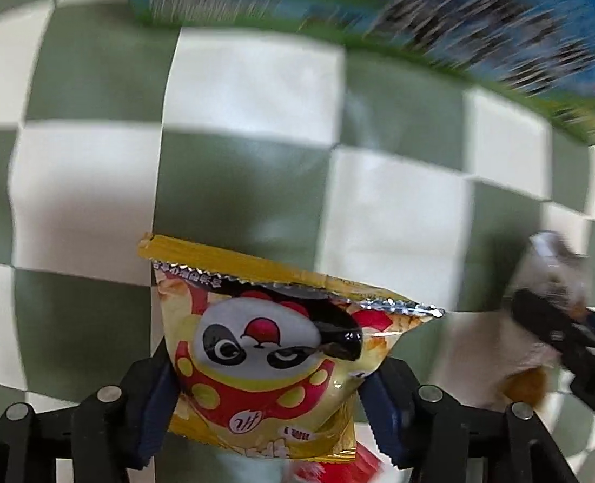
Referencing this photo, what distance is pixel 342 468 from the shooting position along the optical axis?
14.0cm

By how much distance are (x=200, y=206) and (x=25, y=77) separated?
0.380 feet

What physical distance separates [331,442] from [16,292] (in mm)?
154

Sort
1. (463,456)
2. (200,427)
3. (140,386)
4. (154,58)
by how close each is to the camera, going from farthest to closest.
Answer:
1. (154,58)
2. (200,427)
3. (140,386)
4. (463,456)

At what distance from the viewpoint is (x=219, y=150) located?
0.435 ft

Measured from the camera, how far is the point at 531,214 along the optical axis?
0.166 m

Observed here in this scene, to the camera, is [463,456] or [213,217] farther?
[213,217]

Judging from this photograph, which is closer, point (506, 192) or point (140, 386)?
point (140, 386)

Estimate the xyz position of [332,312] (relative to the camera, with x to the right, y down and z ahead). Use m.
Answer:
(0.008, 0.017, 0.077)

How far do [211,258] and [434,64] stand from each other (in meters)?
0.147

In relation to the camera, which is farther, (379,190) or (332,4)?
(379,190)

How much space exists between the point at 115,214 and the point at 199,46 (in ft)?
0.276

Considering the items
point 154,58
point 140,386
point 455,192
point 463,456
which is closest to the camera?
point 463,456

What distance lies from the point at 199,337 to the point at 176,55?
0.395 feet

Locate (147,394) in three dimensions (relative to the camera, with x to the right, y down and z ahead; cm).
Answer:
(-3.7, 3.9, 7.2)

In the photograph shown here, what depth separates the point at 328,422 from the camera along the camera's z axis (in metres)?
0.092

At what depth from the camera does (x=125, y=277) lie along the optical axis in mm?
128

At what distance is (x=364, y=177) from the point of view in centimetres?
14.6

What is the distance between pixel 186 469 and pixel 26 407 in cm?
12.4

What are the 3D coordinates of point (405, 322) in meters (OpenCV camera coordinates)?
(0.028, 0.020, 0.080)

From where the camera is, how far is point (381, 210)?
148mm

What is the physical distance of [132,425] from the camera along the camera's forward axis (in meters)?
0.062

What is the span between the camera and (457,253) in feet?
0.515
